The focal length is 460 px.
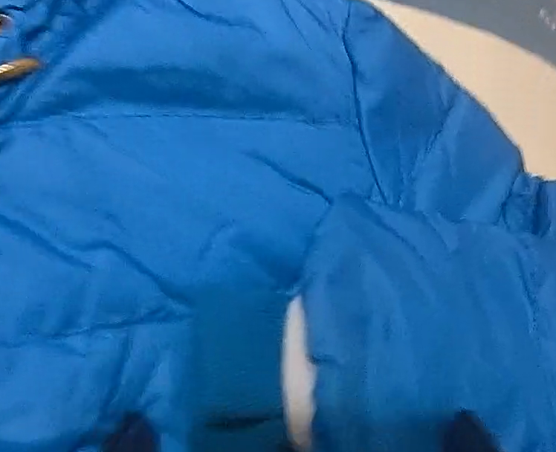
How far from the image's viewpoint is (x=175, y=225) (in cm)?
11.8

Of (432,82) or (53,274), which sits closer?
(53,274)

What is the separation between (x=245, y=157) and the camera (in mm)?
133

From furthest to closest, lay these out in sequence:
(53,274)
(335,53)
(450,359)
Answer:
(335,53)
(450,359)
(53,274)

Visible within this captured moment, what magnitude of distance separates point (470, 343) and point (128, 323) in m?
0.100

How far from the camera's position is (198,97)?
0.136m

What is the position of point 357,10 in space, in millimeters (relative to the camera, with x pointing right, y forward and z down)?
(31, 170, -89)

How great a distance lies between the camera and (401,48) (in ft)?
0.550

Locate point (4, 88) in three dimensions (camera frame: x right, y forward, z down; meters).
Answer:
(-0.078, 0.112, -0.043)

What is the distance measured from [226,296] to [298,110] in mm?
67

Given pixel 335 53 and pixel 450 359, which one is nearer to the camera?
pixel 450 359

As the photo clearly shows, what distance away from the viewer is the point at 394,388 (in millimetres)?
120

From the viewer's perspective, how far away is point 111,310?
105 mm

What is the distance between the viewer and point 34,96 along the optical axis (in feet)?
0.371

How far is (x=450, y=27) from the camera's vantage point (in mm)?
249

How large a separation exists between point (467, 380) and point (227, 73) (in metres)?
0.120

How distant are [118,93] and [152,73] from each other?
0.012 meters

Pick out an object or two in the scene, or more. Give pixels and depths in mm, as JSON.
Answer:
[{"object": "bright blue puffer jacket", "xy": [62, 230], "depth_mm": 106}]
